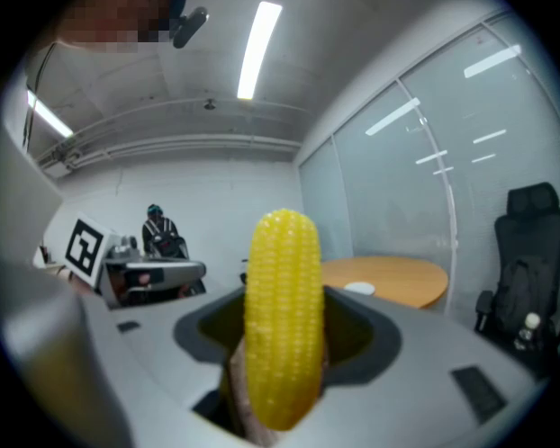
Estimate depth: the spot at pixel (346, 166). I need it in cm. 152.6 cm
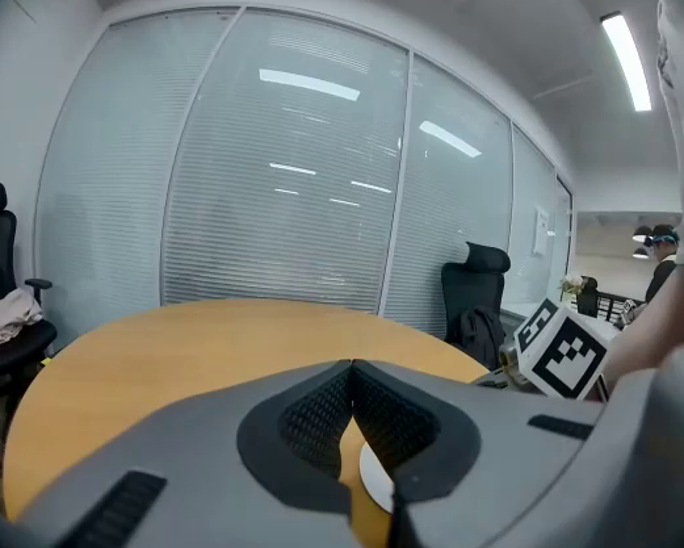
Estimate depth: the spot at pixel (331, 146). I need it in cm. 82.3 cm
